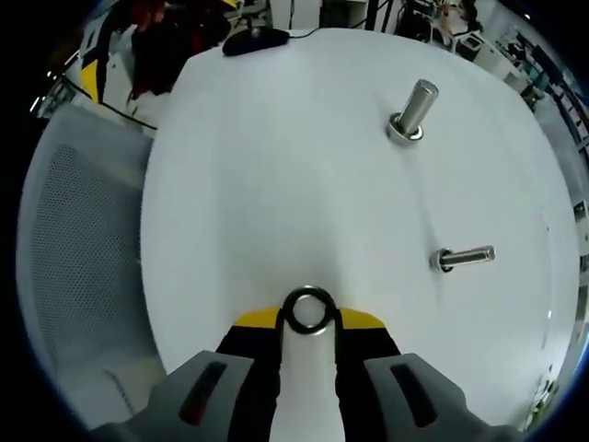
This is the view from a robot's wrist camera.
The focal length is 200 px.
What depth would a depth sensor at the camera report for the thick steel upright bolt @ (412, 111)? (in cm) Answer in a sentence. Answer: It's roughly 11.8 centimeters from the lens.
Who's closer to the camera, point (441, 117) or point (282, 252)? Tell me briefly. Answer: Should be point (282, 252).
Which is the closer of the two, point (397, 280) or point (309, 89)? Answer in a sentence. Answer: That would be point (397, 280).
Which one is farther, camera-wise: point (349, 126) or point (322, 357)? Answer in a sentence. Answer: The more distant is point (349, 126).
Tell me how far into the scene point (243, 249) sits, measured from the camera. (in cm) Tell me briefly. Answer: Somewhere near 13.7 centimeters.
